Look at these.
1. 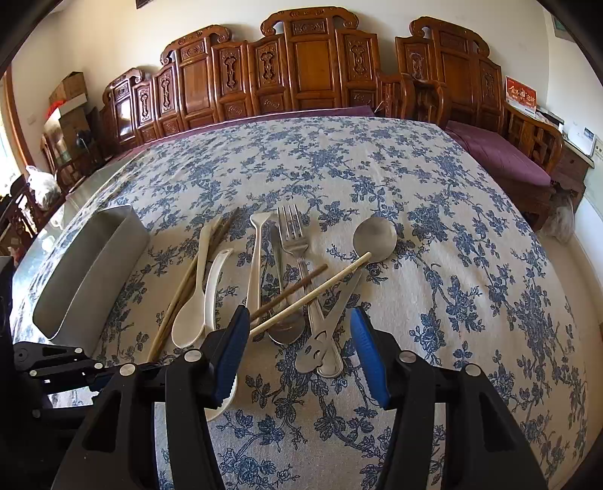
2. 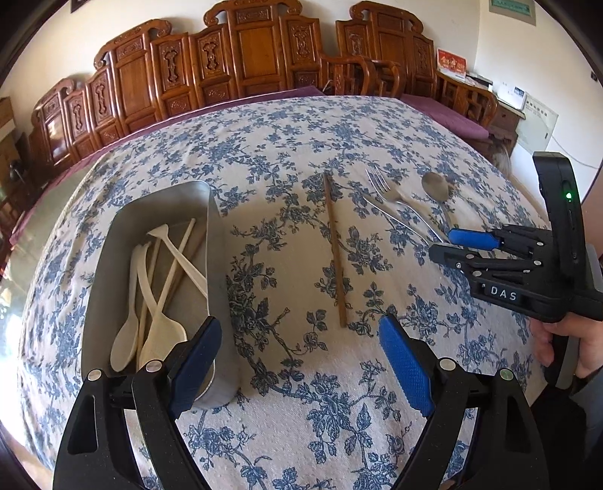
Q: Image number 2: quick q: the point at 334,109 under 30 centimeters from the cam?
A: no
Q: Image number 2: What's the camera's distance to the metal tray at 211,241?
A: 17.4 centimeters
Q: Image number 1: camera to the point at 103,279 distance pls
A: 18.9 centimeters
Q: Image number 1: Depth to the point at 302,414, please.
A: 12.9 centimeters
